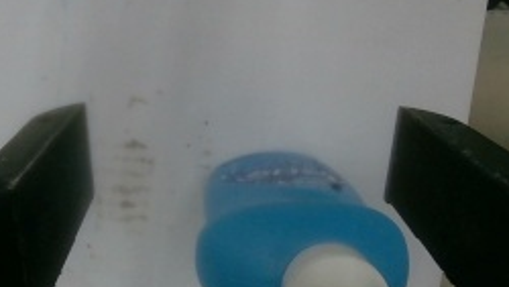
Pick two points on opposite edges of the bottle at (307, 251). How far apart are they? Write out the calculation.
Actual span ~ 7.9 cm
Endpoints: (201, 235), (408, 266)
Span in the image = sqrt((408 - 201)**2 + (266 - 235)**2) = 209 px
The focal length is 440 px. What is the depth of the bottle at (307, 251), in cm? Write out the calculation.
Depth = focal length * actual span / span in the image = 440 * 7.9 / 209 = 16.6 cm
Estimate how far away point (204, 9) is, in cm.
32.4
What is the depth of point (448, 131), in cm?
8.9
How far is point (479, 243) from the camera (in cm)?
7.7
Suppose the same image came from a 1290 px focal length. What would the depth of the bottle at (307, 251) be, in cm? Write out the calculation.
Depth = focal length * actual span / span in the image = 1290 * 7.9 / 209 = 48.8 cm
